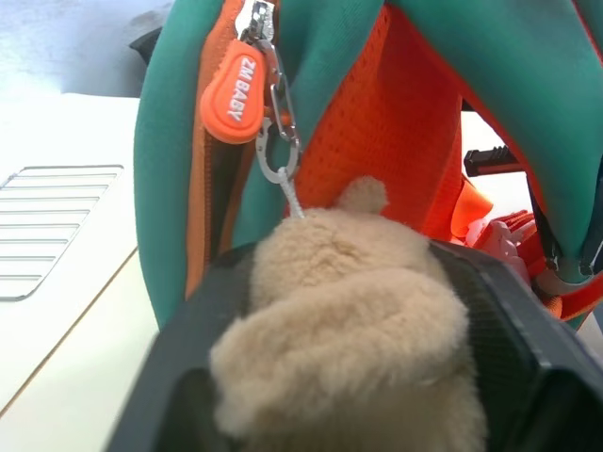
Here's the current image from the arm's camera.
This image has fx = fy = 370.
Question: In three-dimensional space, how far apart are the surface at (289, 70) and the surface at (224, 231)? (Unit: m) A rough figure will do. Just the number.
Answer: 0.04

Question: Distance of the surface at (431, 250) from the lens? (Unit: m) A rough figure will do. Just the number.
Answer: 0.08

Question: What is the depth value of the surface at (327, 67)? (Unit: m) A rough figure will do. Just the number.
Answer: 0.09

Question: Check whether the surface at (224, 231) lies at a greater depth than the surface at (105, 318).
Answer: No.

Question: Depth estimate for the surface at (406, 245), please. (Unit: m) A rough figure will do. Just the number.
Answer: 0.08

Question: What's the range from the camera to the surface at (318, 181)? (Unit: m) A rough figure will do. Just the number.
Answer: 0.09

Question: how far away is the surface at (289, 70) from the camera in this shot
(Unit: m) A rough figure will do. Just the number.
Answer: 0.09

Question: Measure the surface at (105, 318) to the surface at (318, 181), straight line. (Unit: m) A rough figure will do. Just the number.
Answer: 0.29

